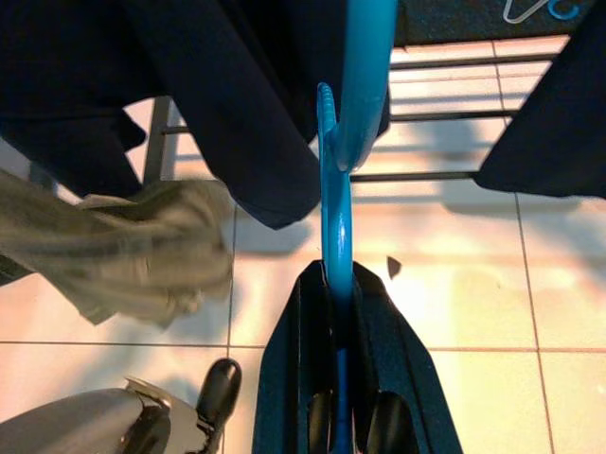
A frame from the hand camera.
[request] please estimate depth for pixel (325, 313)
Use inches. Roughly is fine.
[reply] roughly 3 inches
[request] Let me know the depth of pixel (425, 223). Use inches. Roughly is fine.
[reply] roughly 30 inches
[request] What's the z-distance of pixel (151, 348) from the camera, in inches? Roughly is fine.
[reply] roughly 29 inches
